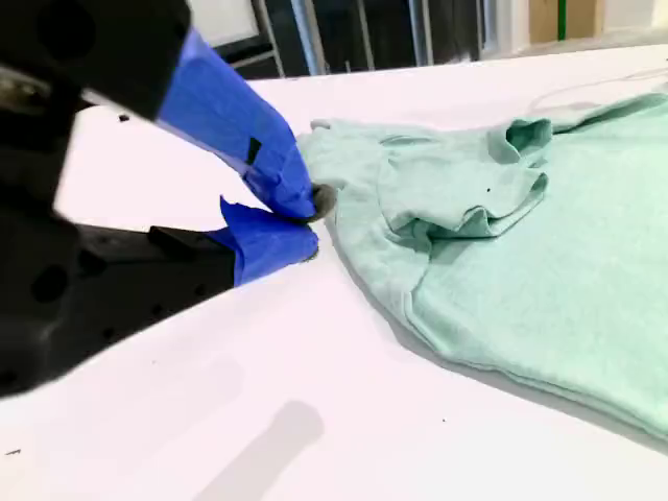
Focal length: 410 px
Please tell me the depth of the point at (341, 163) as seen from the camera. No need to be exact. 22 cm.
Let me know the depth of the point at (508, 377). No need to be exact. 11 cm.
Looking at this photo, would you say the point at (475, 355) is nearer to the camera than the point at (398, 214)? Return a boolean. True
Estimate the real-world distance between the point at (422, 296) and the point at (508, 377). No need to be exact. 4 cm.
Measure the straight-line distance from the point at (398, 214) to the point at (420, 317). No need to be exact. 5 cm.
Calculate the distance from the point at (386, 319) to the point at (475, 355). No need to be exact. 3 cm.
